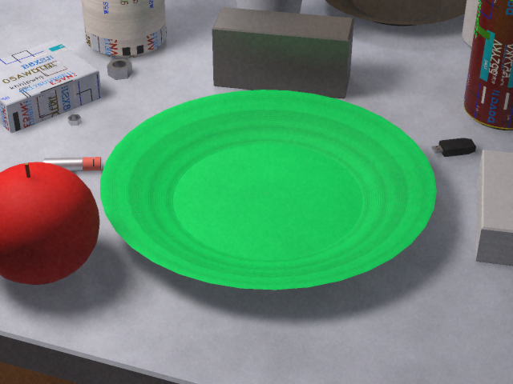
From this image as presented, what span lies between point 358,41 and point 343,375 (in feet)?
1.39

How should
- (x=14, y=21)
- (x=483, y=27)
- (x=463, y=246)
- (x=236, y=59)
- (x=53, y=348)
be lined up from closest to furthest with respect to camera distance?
(x=53, y=348) → (x=463, y=246) → (x=483, y=27) → (x=236, y=59) → (x=14, y=21)

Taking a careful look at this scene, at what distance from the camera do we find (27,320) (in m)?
0.64

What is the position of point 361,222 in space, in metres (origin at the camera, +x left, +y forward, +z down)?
(-0.075, 0.716, 0.022)

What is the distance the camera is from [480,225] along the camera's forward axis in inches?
26.83

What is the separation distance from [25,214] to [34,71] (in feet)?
0.83

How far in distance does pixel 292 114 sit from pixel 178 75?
13.3cm

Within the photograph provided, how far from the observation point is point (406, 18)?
3.188 feet

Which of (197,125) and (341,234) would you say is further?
(197,125)

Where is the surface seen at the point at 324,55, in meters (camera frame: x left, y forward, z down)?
(-0.057, 0.836, -0.115)

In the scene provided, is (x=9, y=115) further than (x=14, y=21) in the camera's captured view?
No

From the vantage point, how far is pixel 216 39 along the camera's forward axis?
2.774ft

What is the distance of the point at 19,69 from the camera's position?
84.3cm

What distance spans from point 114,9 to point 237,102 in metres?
0.15

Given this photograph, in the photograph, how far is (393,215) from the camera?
0.71 metres

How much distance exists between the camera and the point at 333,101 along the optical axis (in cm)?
81.3

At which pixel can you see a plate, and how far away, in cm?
(268,190), 74.8 cm

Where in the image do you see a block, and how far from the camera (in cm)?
[282,51], 84.1 cm

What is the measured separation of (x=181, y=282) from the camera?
0.67 m
